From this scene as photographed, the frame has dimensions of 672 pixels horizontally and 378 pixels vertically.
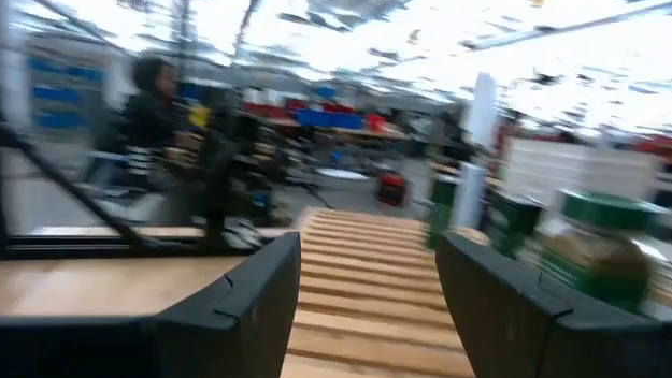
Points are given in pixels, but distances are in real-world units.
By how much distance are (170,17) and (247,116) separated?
13.980 feet

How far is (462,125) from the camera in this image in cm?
436.4

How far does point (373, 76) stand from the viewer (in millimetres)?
4751

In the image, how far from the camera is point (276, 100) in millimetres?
4587

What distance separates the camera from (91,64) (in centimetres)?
373.2

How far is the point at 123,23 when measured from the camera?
3.806 m

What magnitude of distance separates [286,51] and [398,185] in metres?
2.286

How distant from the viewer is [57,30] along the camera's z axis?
3.566 metres

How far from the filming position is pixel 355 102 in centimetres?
477.5

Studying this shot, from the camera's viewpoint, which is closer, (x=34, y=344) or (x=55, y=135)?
(x=34, y=344)

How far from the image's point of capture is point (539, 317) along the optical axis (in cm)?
6.0

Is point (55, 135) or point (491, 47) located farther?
point (491, 47)

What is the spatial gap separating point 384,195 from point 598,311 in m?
4.736

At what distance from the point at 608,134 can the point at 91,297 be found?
4.819m

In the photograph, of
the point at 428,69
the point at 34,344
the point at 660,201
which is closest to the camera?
the point at 34,344

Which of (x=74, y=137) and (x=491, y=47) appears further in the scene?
(x=491, y=47)

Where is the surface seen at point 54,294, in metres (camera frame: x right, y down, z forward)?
(-0.412, 0.155, 0.502)

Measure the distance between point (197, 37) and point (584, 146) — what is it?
14.117ft

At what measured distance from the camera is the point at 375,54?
468.1 cm

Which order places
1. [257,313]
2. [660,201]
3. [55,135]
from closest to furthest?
[257,313] → [660,201] → [55,135]

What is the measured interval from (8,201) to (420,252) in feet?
2.277

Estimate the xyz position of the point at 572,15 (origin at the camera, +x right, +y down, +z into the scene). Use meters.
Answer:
(2.622, -1.924, 3.860)

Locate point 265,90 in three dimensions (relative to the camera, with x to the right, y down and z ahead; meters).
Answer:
(-0.925, -1.281, 4.542)
